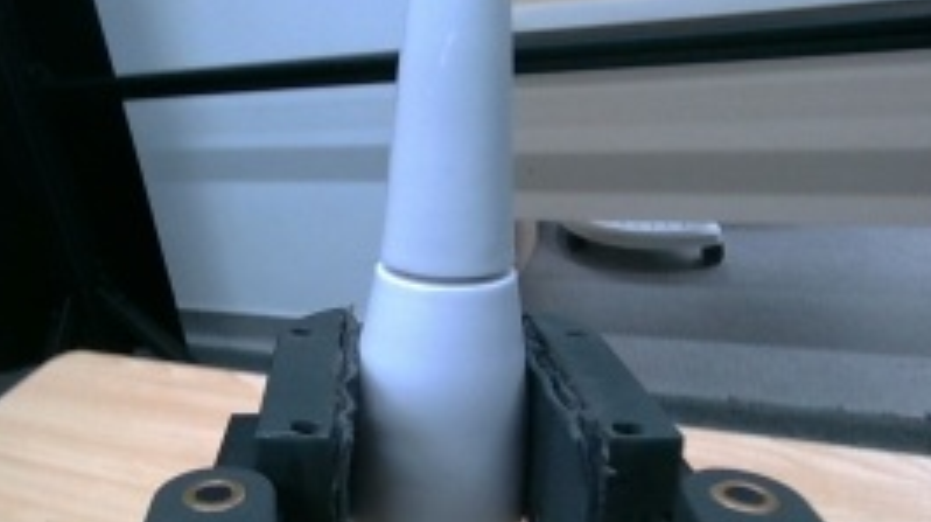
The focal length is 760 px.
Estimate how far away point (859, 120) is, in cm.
115.3
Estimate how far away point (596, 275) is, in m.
1.866
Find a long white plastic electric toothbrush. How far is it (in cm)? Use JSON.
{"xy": [435, 506], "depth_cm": 9.2}
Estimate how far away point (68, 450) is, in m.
0.547
